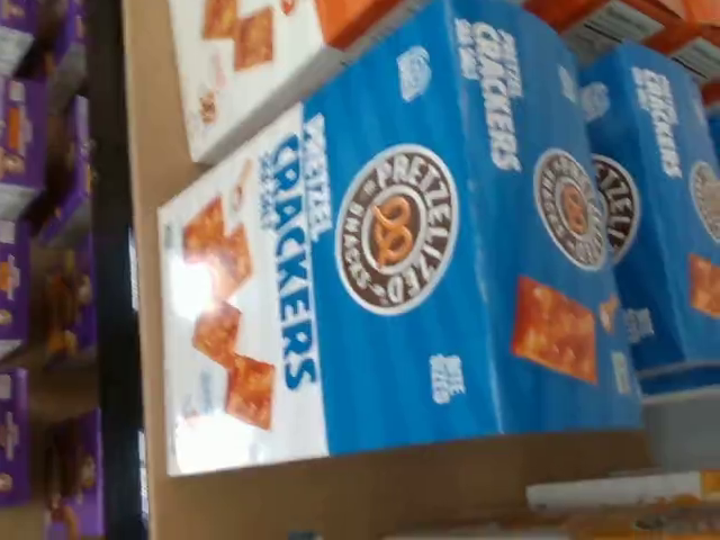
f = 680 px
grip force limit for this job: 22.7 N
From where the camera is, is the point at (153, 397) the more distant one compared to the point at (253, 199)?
Yes.
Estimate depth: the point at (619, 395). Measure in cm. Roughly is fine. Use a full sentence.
From the lens, the point at (619, 395) is about 21 cm away.
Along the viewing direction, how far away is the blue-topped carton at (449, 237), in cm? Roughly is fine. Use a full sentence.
The photo places the blue-topped carton at (449, 237) at a depth of 21 cm.
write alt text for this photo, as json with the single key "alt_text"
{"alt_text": "a blue and white box of pretzel crackers beside other snack boxes, with purple packages off to the left"}
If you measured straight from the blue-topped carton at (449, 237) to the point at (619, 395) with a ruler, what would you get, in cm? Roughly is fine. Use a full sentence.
The point at (619, 395) lies at a distance from the blue-topped carton at (449, 237) of about 7 cm.
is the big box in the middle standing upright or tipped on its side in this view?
its printing runs sideways, so it looks tipped on its side in this view.
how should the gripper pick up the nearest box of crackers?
grip it gently by its sides so the thin cardboard doesn't get crushed.
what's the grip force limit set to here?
22.7 N
